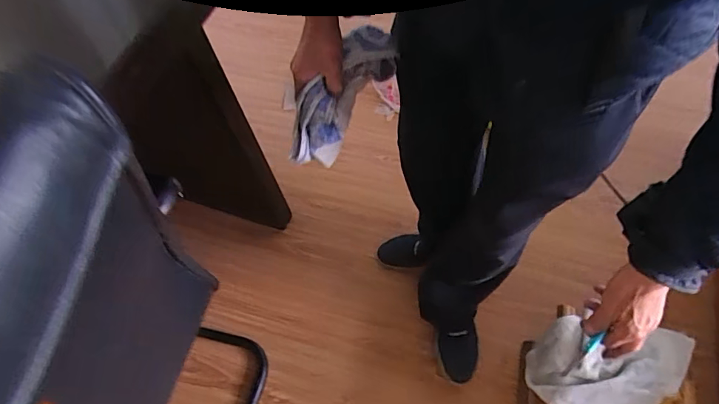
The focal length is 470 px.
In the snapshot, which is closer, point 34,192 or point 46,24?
point 34,192

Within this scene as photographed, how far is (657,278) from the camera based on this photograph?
0.490m

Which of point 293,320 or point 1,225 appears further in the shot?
point 293,320

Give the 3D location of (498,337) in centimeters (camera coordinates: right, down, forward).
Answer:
(34.8, 34.0, 116.9)

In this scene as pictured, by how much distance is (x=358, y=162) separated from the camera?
1483 millimetres

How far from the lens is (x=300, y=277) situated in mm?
1292

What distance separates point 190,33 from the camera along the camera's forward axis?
0.729 metres

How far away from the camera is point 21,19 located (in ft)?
3.788

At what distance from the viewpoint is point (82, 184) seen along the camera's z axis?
0.329 metres

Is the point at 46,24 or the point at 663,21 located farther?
the point at 46,24

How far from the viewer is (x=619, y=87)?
50.5cm

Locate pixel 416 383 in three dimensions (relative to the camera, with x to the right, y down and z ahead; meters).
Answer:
(0.136, 0.432, 1.109)

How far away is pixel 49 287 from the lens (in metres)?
0.318

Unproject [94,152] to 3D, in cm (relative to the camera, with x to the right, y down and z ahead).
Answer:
(-18.9, -3.5, 33.1)

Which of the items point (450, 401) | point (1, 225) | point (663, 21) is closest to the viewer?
point (1, 225)

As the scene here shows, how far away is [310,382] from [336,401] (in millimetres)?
77

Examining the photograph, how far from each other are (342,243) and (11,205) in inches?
42.51

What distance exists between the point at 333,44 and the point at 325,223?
2.620 ft

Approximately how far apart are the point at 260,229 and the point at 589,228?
36.48 inches

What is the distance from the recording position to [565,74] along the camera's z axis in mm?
491

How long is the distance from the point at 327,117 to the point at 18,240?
16.39 inches

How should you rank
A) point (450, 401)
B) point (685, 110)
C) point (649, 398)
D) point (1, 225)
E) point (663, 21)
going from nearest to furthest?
point (1, 225) < point (663, 21) < point (649, 398) < point (450, 401) < point (685, 110)

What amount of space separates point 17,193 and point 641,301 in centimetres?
59.5
